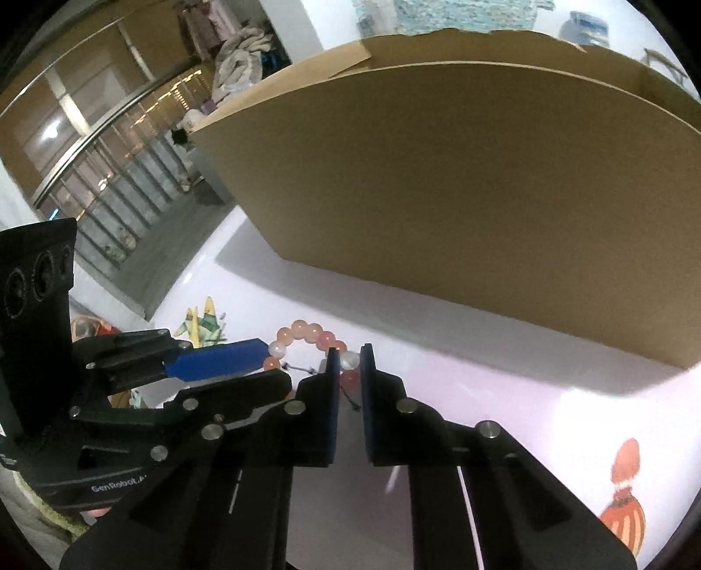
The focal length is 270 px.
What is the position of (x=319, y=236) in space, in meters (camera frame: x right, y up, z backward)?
(-0.015, 0.028, -0.136)

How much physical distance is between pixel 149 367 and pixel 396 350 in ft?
0.440

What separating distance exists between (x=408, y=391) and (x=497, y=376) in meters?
0.041

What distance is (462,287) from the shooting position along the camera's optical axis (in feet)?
0.375

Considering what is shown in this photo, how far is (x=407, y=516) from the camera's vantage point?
3.22 inches

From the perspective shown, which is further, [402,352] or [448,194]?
[402,352]

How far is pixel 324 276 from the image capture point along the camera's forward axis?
169 mm

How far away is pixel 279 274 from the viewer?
0.185 meters

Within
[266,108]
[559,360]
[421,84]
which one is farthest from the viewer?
[559,360]

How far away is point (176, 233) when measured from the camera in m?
1.469

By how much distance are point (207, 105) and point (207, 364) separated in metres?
1.909

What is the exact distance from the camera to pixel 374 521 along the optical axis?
0.276ft

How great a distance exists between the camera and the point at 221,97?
124.9 centimetres

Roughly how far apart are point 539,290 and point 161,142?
2.578 meters

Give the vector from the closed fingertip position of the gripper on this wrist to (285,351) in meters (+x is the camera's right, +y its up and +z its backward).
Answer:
(-0.036, 0.002, -0.019)

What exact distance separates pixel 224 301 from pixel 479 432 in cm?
18.7

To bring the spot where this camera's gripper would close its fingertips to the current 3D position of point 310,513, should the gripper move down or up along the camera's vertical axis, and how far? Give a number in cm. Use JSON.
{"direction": "down", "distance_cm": 6.8}

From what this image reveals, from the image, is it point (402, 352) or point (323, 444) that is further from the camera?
point (402, 352)

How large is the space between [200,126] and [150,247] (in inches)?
78.33

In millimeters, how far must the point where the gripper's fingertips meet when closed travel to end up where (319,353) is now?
20

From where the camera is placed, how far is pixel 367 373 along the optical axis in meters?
0.098

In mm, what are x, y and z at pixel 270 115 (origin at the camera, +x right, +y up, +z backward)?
(-26, 58, -74)

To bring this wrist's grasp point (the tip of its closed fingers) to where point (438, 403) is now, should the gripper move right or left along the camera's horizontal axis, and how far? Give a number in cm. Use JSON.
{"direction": "right", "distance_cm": 3.8}

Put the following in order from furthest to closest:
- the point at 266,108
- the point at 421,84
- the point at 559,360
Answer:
the point at 559,360
the point at 266,108
the point at 421,84

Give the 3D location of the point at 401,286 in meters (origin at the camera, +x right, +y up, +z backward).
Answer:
(0.029, 0.002, -0.142)

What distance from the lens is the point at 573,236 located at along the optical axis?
2.27 inches
